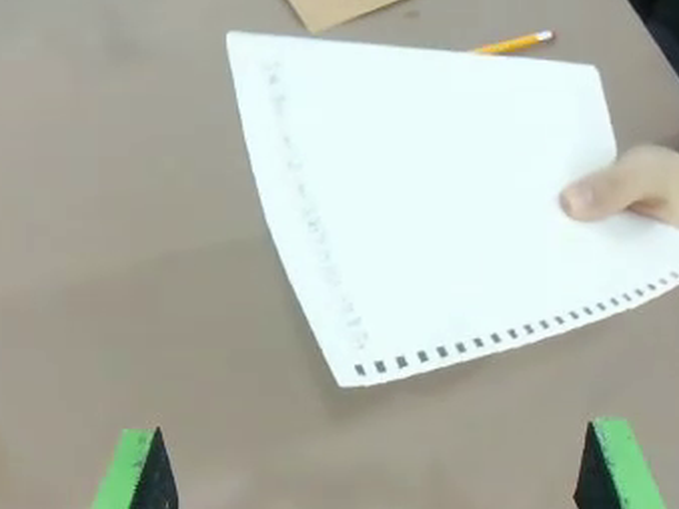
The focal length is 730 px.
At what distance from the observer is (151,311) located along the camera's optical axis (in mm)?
445

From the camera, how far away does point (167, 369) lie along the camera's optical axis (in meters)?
0.432

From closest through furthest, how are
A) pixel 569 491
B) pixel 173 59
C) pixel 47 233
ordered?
pixel 569 491
pixel 47 233
pixel 173 59

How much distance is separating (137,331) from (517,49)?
0.344 metres

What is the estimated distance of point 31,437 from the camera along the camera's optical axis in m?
0.411

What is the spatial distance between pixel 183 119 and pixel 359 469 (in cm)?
26.5

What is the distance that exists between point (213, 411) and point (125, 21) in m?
0.306

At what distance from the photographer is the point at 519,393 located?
43.3 centimetres

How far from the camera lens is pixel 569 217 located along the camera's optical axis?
0.368m

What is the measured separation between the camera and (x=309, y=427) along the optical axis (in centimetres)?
42.2

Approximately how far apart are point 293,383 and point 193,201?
0.453ft

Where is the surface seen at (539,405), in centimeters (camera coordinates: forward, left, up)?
(43.1, -12.3, -9.4)

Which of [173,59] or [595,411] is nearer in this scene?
[595,411]

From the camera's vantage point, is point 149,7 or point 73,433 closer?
point 73,433

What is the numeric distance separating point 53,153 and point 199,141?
10.6 cm

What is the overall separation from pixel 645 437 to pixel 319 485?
20.7 cm

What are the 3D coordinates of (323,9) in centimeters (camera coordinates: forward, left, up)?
(53.5, 1.4, 18.7)

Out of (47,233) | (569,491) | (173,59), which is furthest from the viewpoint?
(173,59)

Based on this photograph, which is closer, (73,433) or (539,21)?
(73,433)

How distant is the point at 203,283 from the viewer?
1.487 ft

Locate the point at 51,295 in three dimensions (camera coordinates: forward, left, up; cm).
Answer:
(44.6, 18.7, -2.7)

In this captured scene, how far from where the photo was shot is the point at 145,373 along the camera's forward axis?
0.431 m

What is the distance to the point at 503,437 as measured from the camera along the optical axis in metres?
0.423
